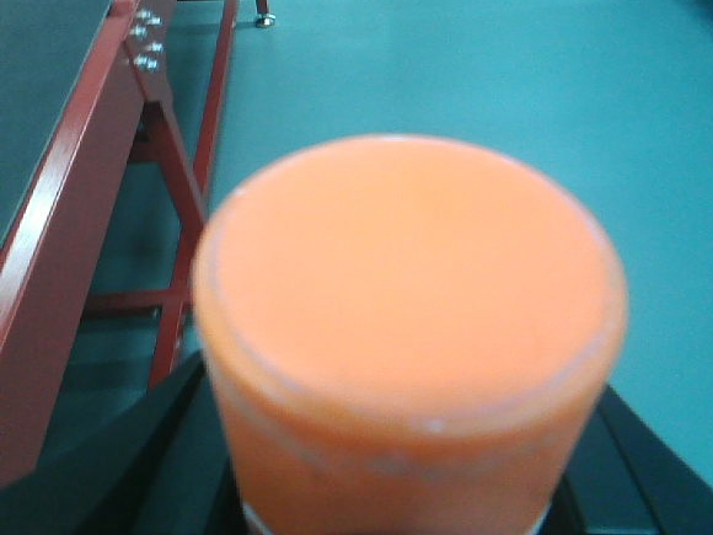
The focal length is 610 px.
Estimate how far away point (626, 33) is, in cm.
209.3
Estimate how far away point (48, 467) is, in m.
0.08
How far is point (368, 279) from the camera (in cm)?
7.5
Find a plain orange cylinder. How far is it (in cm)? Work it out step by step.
Pixel: (411, 308)
Opposite edges: (200, 334), (623, 334)
Span in the image = 623 - 200 = 423 px
Real span ≈ 5.1 cm
Distance from the camera = focal length * real span / span in the image = 610 * 5.1 / 423 = 7.4 cm
